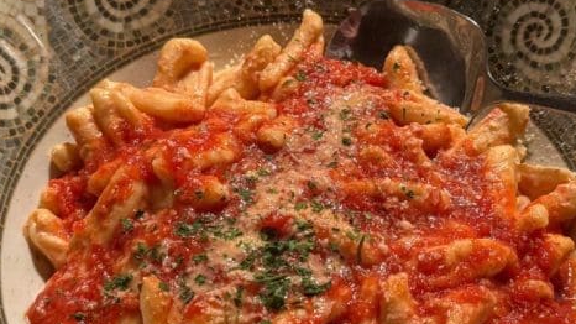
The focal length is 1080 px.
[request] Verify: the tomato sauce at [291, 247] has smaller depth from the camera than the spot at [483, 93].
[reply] yes
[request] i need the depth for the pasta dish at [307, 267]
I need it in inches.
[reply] 14.4
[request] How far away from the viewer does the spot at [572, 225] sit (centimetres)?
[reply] 41.0
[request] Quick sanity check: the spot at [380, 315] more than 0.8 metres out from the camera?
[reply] no
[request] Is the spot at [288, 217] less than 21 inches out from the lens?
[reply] yes
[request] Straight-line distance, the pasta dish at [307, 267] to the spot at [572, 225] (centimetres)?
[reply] 11.0
